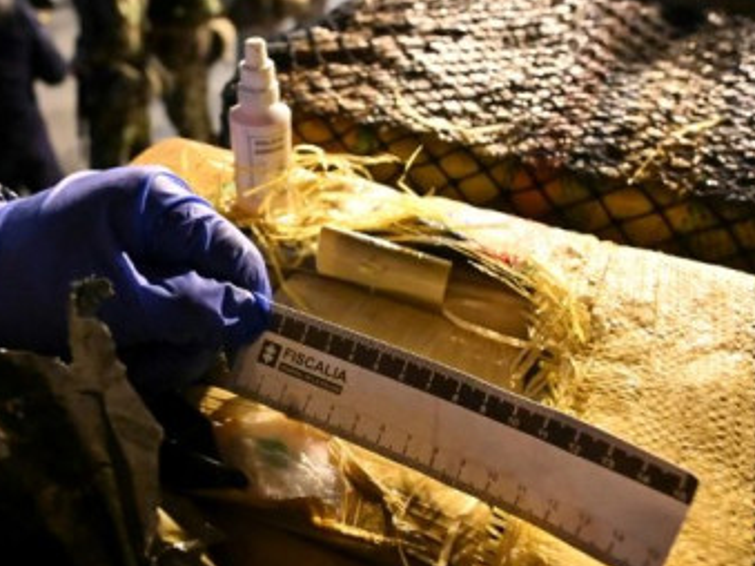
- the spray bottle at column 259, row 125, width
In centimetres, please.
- 3 cm.
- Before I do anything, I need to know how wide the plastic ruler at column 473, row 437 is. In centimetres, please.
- 3 cm.
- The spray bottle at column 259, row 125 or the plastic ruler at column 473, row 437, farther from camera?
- The spray bottle.
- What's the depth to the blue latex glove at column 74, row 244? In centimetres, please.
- 29 cm.
